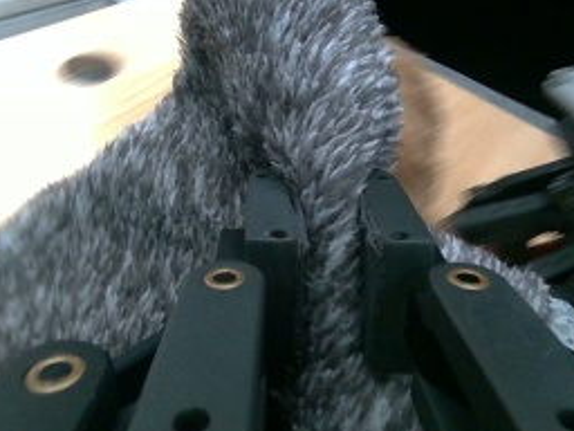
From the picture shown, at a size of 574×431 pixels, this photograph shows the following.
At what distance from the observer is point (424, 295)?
0.078 m

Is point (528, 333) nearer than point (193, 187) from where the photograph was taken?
Yes

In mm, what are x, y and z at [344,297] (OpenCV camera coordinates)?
(11, 15, 92)

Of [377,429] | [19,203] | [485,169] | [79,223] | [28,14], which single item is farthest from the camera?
[28,14]

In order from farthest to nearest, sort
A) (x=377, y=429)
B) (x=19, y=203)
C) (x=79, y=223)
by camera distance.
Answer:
(x=19, y=203) > (x=79, y=223) > (x=377, y=429)

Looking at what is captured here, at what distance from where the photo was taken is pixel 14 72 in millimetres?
412

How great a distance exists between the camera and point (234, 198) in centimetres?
12.3

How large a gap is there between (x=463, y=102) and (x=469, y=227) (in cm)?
25.7

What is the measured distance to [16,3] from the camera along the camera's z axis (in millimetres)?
1659

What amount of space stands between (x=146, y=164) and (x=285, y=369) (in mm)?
70

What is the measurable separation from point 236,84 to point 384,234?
53 mm

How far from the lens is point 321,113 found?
102 millimetres

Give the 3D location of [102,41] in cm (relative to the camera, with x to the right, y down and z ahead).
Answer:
(-17.4, -16.4, 45.7)

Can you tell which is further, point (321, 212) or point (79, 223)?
point (79, 223)

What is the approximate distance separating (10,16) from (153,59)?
1548 mm

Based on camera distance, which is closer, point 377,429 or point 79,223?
point 377,429

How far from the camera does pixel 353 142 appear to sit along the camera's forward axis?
101 millimetres

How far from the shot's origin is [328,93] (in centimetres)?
10.3

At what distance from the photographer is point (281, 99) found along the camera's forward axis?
104 mm

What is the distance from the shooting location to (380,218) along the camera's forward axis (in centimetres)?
8.8

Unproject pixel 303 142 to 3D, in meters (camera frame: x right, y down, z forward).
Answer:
(0.004, -0.015, 0.101)

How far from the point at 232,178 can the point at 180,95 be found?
31mm
